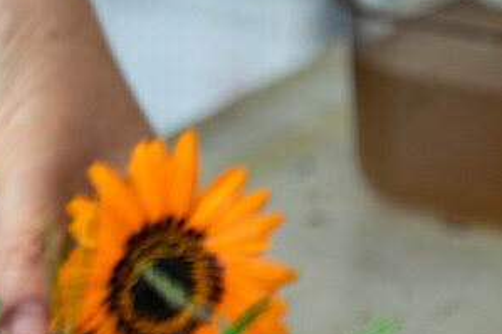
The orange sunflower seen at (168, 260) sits thirty-four inches from the camera.
